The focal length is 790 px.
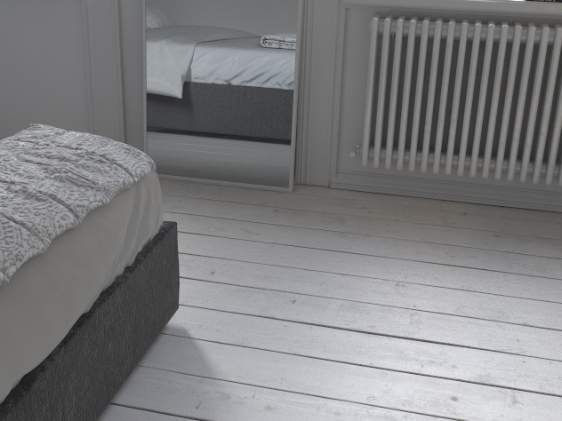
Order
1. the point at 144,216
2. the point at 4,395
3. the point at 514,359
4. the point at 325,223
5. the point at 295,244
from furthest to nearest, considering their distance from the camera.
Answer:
the point at 325,223 > the point at 295,244 > the point at 514,359 > the point at 144,216 > the point at 4,395

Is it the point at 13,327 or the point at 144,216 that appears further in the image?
the point at 144,216

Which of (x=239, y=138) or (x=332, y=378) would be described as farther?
(x=239, y=138)

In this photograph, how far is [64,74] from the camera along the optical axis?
3.52 meters

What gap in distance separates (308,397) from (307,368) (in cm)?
13

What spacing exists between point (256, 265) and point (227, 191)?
0.71 metres

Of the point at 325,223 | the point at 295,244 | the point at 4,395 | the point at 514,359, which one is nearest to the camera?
the point at 4,395

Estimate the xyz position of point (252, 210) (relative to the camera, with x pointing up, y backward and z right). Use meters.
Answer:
(0.00, -3.14, -0.11)

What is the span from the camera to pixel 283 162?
3310 mm

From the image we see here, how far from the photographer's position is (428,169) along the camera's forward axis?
331 centimetres

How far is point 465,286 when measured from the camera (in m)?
2.59

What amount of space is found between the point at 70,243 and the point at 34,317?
229 mm

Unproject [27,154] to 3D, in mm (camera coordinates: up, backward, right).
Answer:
(132, -1855, -605)

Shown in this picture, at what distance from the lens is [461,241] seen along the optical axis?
292 cm

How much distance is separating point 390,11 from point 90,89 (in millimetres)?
1365

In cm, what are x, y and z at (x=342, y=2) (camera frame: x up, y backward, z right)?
(80, -305, 24)

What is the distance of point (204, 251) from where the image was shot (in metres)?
2.77

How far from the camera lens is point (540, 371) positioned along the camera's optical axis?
7.04 feet

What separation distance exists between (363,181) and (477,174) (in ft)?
1.53

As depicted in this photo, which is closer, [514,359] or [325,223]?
[514,359]

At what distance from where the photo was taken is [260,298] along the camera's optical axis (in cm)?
246

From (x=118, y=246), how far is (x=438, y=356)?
0.96 metres

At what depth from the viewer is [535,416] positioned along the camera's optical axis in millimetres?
1961
